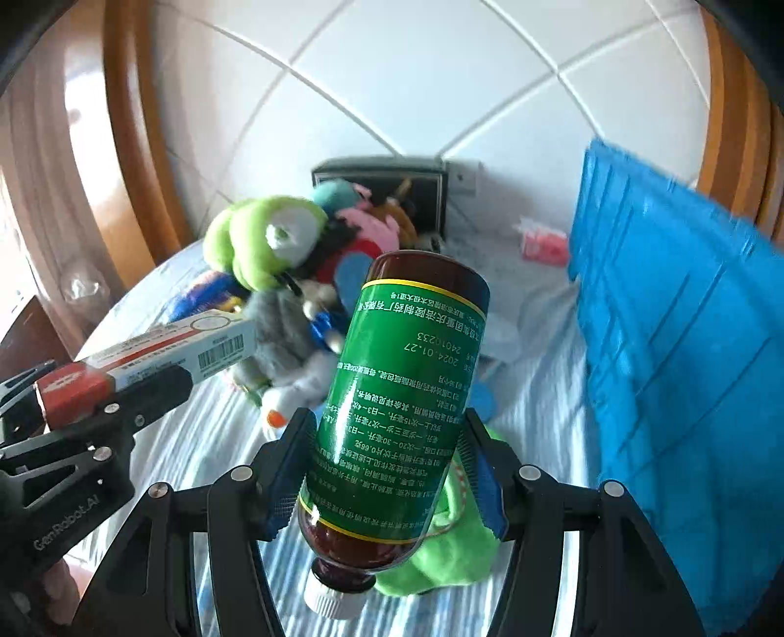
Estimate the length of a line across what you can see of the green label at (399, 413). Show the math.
Actual size ≈ 4.8 cm
Endpoints: (329, 392), (459, 431)
Size in the image = √((459 - 329)² + (431 - 392)²) = 136 px
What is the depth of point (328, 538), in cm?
8.5
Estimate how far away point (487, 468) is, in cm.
8.2
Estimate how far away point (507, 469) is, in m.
0.08
